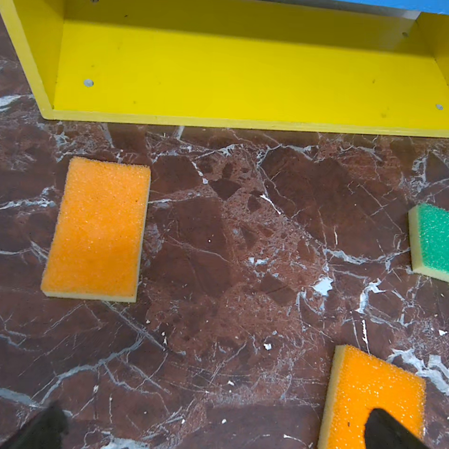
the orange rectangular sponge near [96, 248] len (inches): 4.5
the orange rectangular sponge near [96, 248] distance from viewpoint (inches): 10.0
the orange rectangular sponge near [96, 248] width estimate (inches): 2.7
